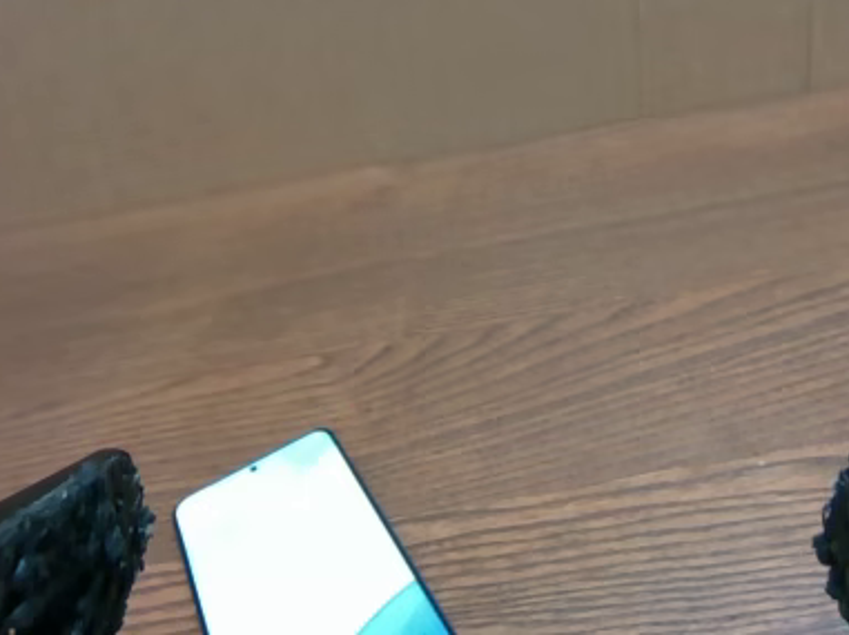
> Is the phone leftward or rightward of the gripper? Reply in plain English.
For the phone, it's left.
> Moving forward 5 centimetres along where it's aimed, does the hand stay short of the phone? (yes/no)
Yes
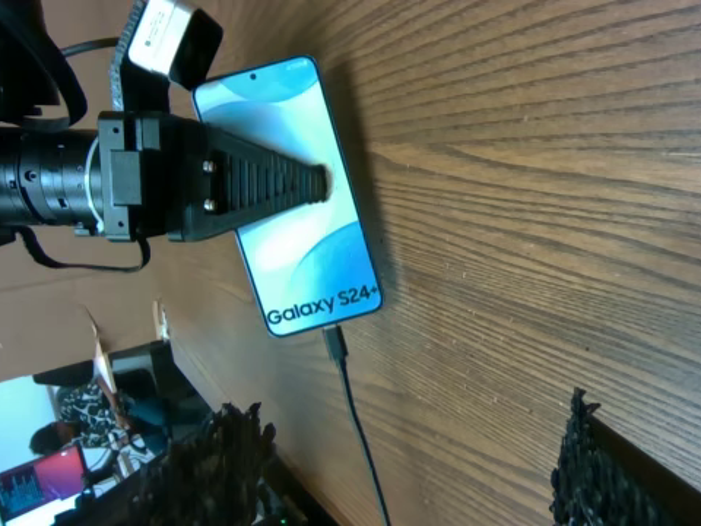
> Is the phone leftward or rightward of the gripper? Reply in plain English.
For the phone, it's left.
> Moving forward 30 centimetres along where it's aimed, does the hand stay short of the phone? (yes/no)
No
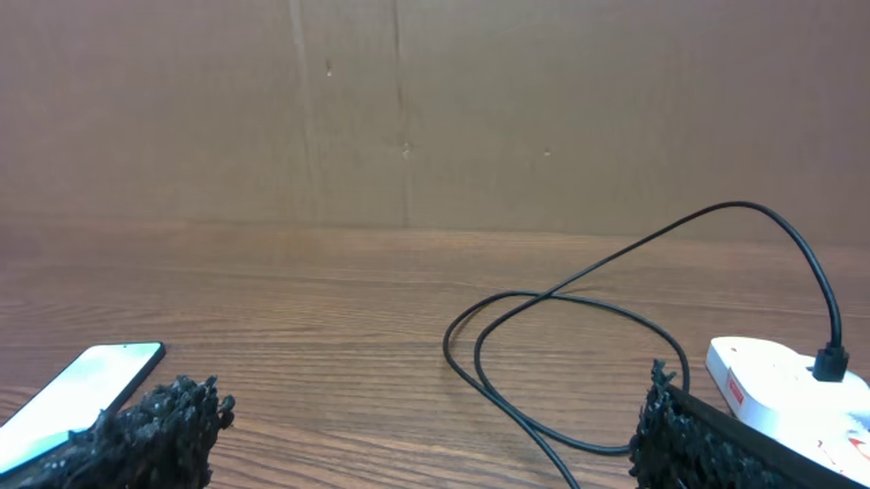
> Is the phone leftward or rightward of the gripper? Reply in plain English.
For the phone, it's left.
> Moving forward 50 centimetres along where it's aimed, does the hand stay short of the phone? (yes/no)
No
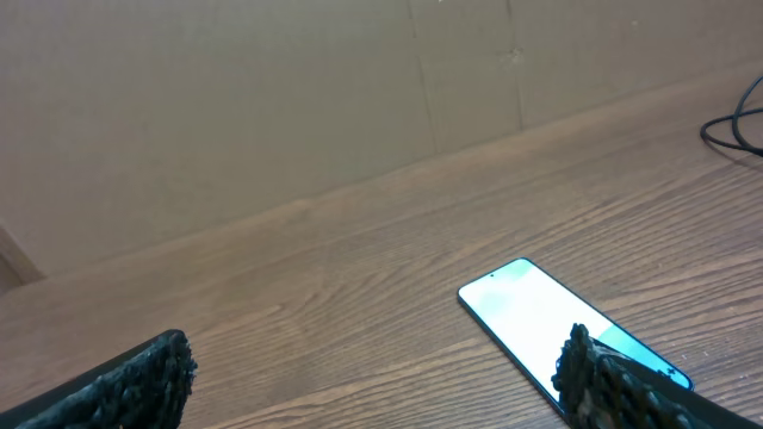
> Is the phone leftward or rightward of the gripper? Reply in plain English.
For the phone, it's right.
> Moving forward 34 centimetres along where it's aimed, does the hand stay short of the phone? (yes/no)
No
